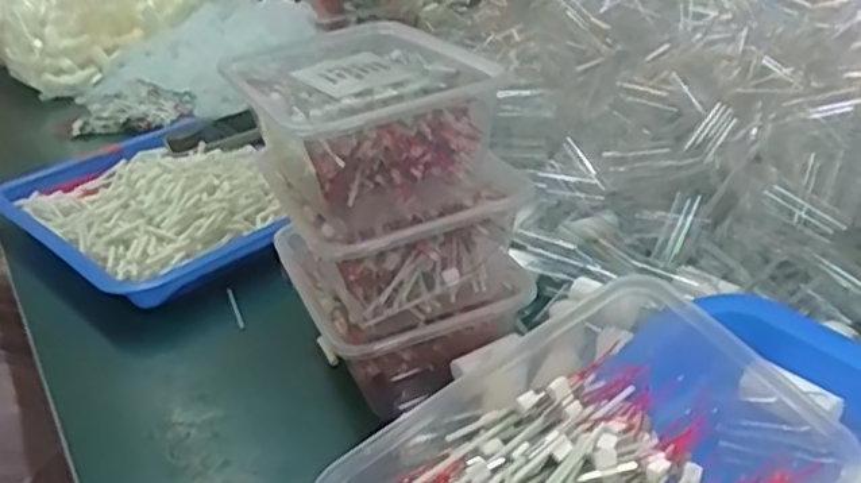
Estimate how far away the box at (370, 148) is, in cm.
45.6
